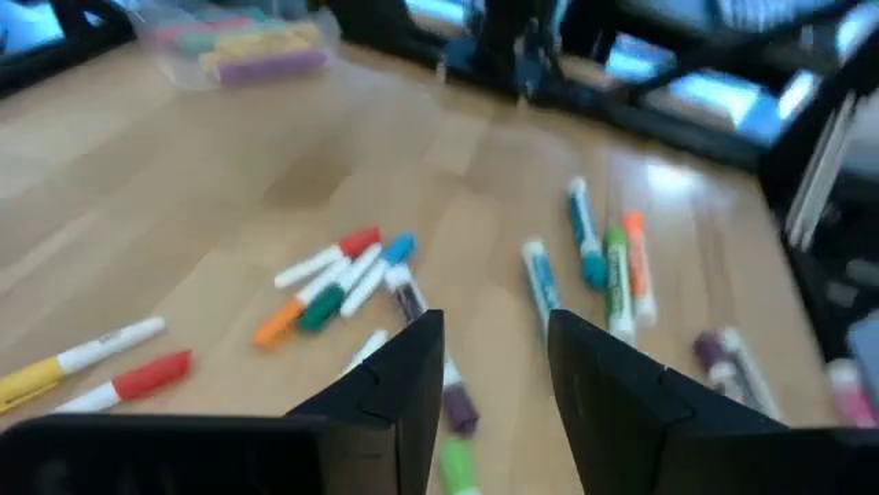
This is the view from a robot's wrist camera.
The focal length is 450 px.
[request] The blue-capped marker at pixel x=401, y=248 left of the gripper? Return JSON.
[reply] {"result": true}
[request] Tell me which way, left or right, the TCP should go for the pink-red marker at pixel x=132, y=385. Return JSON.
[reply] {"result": "left"}
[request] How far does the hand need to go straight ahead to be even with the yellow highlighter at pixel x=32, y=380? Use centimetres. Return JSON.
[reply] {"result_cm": 9.2}
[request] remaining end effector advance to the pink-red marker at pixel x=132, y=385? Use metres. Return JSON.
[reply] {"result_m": 0.097}
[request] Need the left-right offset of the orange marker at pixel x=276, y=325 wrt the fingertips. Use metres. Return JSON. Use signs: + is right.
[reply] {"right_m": -0.113}
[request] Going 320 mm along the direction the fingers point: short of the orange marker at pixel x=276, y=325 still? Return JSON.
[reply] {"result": false}
